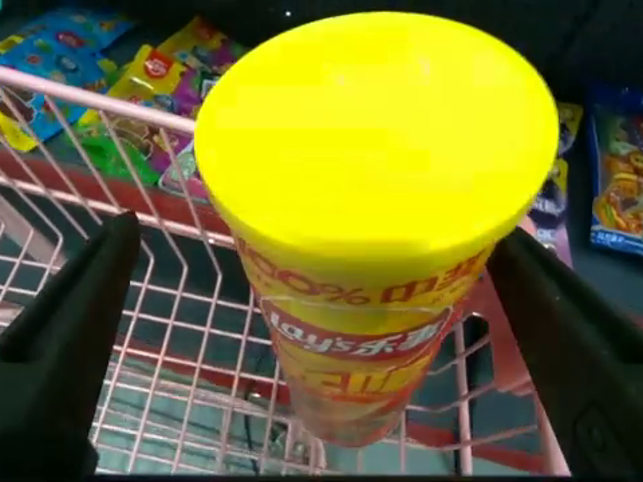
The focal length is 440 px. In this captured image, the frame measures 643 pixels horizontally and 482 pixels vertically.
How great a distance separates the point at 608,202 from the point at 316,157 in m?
0.471

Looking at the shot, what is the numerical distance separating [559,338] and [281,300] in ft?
0.193

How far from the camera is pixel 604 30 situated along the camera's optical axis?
511 millimetres

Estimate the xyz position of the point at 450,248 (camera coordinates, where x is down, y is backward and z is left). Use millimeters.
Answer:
(1, -77, -22)

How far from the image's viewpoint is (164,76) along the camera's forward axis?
495 millimetres

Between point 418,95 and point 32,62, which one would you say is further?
point 32,62

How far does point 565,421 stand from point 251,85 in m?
0.097

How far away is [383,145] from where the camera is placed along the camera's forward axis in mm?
86

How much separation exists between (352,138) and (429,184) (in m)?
0.018

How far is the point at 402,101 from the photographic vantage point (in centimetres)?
9.1

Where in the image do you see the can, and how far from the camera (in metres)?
[373, 174], 0.083 metres

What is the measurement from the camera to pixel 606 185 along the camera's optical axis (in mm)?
471

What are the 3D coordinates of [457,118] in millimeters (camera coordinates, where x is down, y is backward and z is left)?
(-24, -88, -26)

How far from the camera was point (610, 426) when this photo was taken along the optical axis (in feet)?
0.264

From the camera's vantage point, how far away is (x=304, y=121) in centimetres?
9.0

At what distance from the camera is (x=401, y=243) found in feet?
0.251

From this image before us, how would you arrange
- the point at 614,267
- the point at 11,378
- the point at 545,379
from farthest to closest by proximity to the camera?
the point at 614,267 > the point at 545,379 > the point at 11,378
